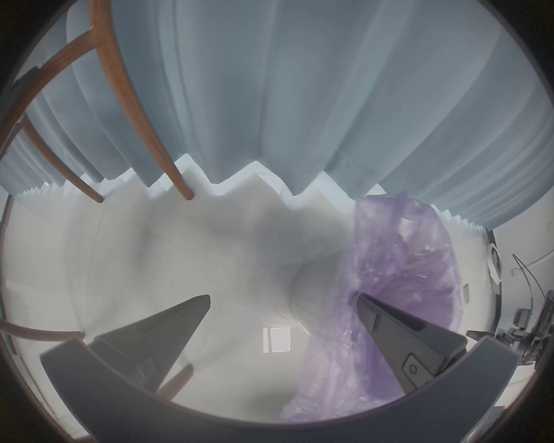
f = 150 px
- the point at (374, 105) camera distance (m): 0.21
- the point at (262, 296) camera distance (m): 0.30
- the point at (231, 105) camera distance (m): 0.21
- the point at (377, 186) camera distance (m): 0.46
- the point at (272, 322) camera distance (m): 0.29
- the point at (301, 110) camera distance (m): 0.21
